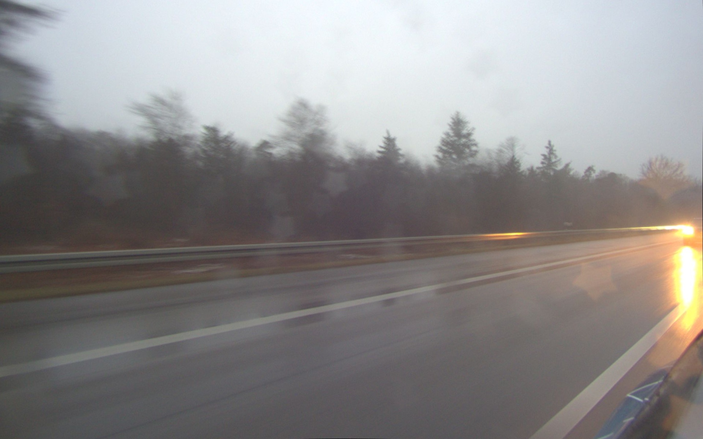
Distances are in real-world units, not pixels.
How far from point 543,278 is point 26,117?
2663cm

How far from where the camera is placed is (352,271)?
10.1 metres

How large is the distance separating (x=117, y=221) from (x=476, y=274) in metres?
37.4

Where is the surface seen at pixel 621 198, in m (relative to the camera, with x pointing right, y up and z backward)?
(52.28, 3.03, -69.13)

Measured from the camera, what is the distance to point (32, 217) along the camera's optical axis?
38.0 feet

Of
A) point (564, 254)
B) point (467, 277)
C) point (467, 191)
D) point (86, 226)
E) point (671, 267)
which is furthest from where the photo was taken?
point (467, 191)

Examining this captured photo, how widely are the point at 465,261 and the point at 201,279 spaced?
27.4 ft

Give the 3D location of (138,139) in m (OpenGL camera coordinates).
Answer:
(-26.71, 9.33, -46.68)

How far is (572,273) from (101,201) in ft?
165

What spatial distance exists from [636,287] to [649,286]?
0.33 metres

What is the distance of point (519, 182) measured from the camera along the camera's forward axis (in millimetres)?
52247

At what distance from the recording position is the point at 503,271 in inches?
400

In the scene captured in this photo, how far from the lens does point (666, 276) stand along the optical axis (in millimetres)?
9294

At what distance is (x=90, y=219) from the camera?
107ft

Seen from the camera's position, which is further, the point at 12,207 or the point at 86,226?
the point at 86,226

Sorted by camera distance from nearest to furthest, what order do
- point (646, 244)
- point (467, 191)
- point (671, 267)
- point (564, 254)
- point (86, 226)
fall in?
point (671, 267) < point (564, 254) < point (646, 244) < point (86, 226) < point (467, 191)

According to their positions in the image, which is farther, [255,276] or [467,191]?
[467,191]

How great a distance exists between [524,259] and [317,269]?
25.4ft

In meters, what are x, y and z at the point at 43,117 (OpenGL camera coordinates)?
(-18.88, 5.87, -22.62)

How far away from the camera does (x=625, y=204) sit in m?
68.7

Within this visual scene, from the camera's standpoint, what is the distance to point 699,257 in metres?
14.2

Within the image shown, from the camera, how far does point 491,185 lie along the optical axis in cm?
4607

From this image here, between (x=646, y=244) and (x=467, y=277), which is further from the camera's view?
(x=646, y=244)
